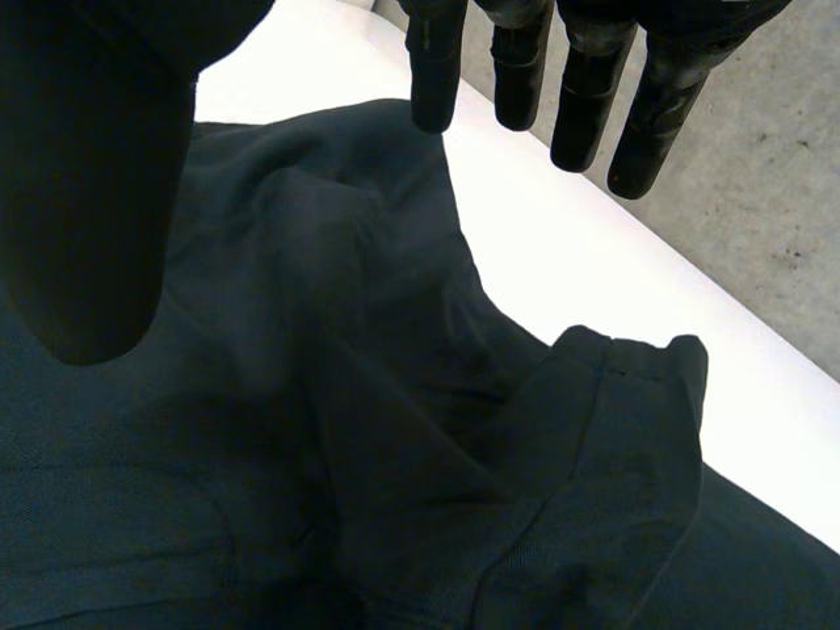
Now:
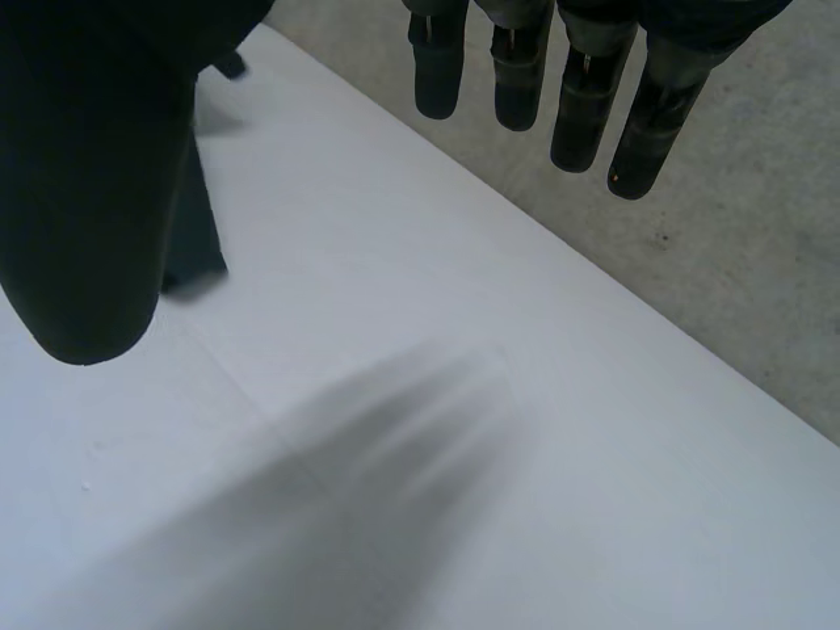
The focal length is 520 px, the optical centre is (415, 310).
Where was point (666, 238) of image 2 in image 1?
[798, 254]
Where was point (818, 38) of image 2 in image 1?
out of view
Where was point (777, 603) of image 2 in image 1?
out of view
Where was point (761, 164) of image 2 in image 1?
out of view
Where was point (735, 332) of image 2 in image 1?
out of view
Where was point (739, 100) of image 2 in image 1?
out of view
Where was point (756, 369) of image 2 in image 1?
out of view
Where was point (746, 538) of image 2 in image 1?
out of view
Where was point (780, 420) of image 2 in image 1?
out of view
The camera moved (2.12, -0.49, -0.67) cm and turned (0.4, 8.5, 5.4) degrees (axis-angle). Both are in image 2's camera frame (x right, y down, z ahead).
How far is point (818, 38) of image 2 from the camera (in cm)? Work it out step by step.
Match in image 1: out of view, so can't triangulate
Depth ≈ 51.0 cm
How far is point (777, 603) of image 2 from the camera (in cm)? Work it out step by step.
Match in image 1: out of view, so can't triangulate
Depth ≈ 31.5 cm
